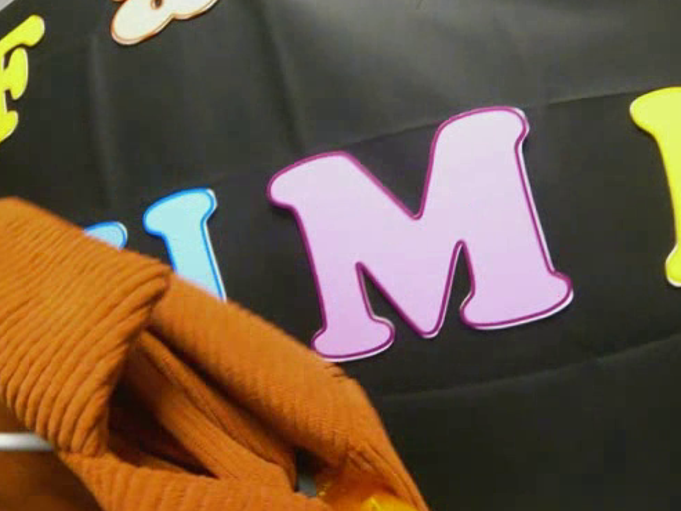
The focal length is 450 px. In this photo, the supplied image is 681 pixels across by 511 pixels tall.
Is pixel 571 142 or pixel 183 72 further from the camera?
pixel 183 72

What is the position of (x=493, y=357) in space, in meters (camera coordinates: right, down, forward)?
(0.197, 0.144, 0.521)

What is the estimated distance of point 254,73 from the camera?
0.570 m

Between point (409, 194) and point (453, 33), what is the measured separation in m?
0.265

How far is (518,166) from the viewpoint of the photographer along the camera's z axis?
0.499 metres

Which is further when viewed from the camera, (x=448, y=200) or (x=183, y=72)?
(x=183, y=72)

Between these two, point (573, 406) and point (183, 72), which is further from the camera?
point (183, 72)

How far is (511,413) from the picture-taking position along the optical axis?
0.518m

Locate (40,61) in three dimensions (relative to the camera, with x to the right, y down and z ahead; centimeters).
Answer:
(-58.4, -44.9, 64.7)

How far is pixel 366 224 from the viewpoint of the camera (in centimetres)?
54.1

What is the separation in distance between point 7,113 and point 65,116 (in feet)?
0.645

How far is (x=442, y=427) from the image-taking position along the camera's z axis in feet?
1.764

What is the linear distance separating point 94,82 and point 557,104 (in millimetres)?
732

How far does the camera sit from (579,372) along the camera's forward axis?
0.498 meters

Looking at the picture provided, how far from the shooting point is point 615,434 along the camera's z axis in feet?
1.593

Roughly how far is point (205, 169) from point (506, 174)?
0.404m

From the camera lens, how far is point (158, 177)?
0.604m

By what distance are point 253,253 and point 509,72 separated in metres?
0.442

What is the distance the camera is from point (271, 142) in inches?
22.41

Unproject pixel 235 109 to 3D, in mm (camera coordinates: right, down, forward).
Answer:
(-143, -234, 577)

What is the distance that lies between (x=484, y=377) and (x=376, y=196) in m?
0.293
